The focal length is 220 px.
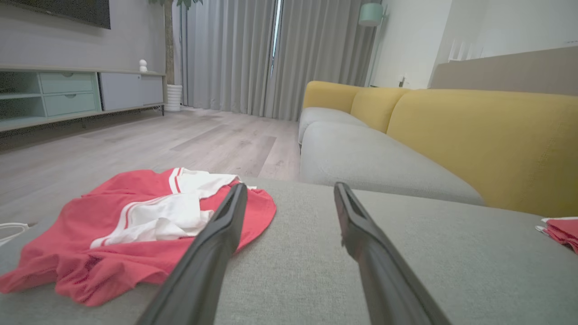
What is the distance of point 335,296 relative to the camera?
224mm

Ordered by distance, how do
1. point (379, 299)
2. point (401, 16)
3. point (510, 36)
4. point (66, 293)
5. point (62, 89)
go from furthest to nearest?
point (401, 16) → point (62, 89) → point (510, 36) → point (66, 293) → point (379, 299)

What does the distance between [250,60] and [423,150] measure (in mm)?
3111

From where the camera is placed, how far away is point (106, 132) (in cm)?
180.9

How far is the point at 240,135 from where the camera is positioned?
2.304 meters

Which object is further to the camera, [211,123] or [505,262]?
[211,123]

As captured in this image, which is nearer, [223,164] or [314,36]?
[223,164]

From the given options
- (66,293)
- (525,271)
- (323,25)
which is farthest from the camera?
(323,25)

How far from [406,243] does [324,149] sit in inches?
24.37

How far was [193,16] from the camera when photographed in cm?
324.2

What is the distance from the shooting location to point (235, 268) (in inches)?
9.45

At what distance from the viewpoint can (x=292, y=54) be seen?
3.399 meters

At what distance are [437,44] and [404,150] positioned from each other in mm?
1274

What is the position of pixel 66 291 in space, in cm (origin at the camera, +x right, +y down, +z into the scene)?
(-18.9, 10.2, 17.7)

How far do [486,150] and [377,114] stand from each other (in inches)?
45.57

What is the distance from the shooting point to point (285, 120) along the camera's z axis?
12.225 feet

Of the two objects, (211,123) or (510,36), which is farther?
(211,123)

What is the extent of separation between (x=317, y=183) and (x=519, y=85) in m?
1.102

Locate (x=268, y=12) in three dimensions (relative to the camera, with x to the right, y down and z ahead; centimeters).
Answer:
(-29.4, -235.8, 321.2)

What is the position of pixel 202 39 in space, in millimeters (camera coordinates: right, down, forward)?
(-1322, -2042, 3354)

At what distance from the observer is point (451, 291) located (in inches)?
9.52

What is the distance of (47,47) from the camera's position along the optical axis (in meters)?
1.581

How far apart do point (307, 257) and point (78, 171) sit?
57.66 inches
